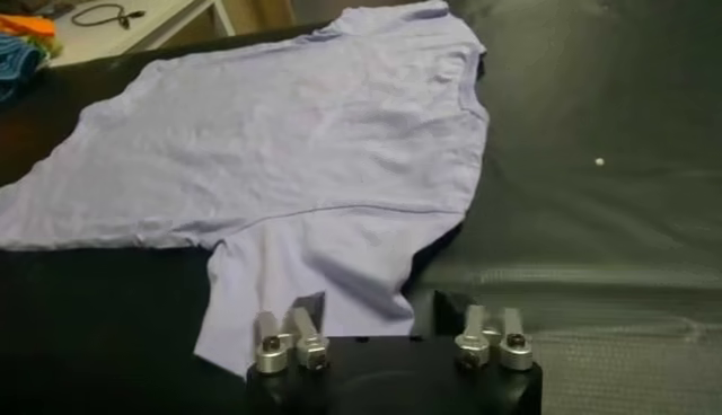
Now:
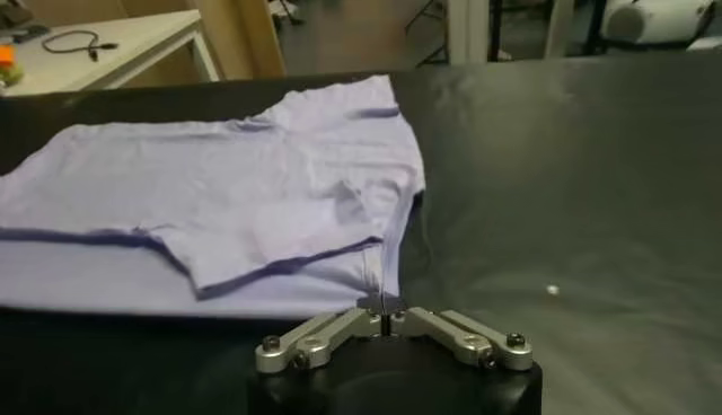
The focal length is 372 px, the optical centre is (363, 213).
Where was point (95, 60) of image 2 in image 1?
[127, 28]
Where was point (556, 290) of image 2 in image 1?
[603, 162]
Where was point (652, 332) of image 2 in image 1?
[692, 189]
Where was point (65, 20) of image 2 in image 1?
[82, 0]
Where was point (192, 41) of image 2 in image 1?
[212, 5]
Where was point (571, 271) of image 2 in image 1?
[614, 151]
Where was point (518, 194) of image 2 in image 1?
[559, 96]
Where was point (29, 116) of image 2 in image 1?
[81, 81]
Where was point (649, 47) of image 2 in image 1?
out of view
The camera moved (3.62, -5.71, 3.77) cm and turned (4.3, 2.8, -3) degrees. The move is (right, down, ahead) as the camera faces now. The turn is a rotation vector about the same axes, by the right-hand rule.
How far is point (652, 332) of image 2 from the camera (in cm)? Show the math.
In image 1: (692, 189)
Lens distortion: small
Corrected for the turn = (692, 189) rotated by (-4.3, -2.8, 3) degrees = (661, 233)
Disparity in y = 233 − 332 = -99 px
Pixels from centre = 233 − 213 = 20 px
Depth = (focal length × move down − pixels from centre × move ahead) / disparity = (372 × (-5.71) − 20 × 3.77) / (-99) = (-2124.12 − 75.4) / (-99) = -2199.52 / (-99) = 22.2 cm
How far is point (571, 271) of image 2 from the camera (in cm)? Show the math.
In image 1: (614, 151)
Lens distortion: small
Corrected for the turn = (614, 151) rotated by (-4.3, -2.8, 3) degrees = (589, 193)
Disparity in y = 193 − 271 = -78 px
Pixels from centre = 193 − 213 = -20 px
Depth = (focal length × move down − pixels from centre × move ahead) / disparity = (372 × (-5.71) − (-20) × 3.77) / (-78) = (-2124.12 − (-75.4)) / (-78) = -2048.72 / (-78) = 26.3 cm
